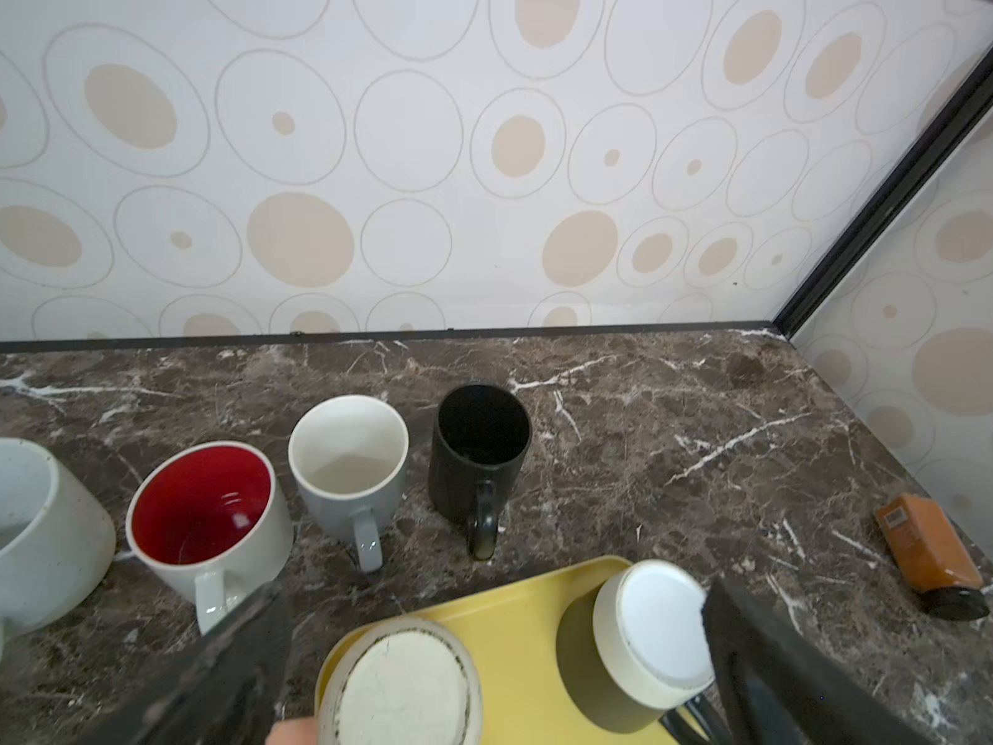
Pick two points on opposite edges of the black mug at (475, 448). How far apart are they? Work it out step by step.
True size ≈ 11.7 cm
Edge pixels: (452, 521), (496, 387)
Size in the image = √((496 - 452)² + (521 - 387)²) = 141 px
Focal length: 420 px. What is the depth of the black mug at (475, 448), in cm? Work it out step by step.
Distance from the camera = focal length × true size / size in the image = 420 × 11.7 / 141 = 34.9 cm
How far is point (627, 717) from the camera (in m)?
0.27
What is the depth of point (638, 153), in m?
0.47
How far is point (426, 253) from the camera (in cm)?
49.8
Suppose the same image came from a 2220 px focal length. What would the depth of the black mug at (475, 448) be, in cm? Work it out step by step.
Distance from the camera = focal length × true size / size in the image = 2220 × 11.7 / 141 = 184.2 cm
